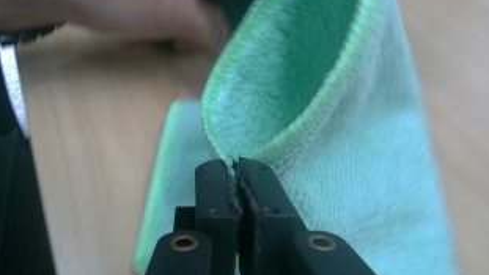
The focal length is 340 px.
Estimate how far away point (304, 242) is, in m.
0.072
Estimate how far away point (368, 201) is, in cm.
17.1
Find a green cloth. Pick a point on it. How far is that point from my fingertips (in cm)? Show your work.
Where the fingertips would meet: at (227, 194), depth ~ 11.2 cm
Green cloth: at (310, 109), depth ~ 12.5 cm
Forward = object depth - fingertip depth = 12.5 - 11.2 = 1.3 cm
Right of the fingertips ~ 3.2 cm
Down from the fingertips ~ -3.0 cm
Distance = sqrt(forward**2 + right**2 + down**2) = sqrt(1.3**2 + 3.2**2 + (-3.0)**2) = 4.6 cm
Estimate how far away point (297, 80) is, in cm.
17.3
